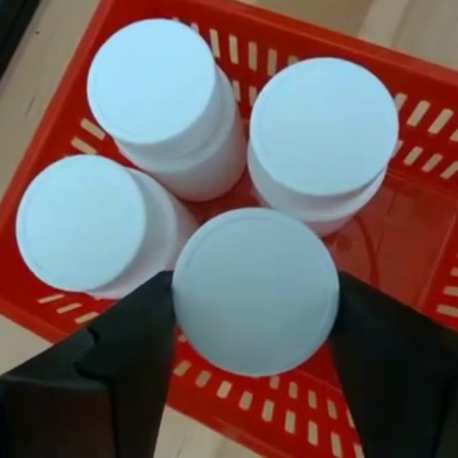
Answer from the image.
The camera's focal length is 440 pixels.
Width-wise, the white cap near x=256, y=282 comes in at 34 mm.
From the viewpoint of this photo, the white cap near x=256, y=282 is 94 mm away.
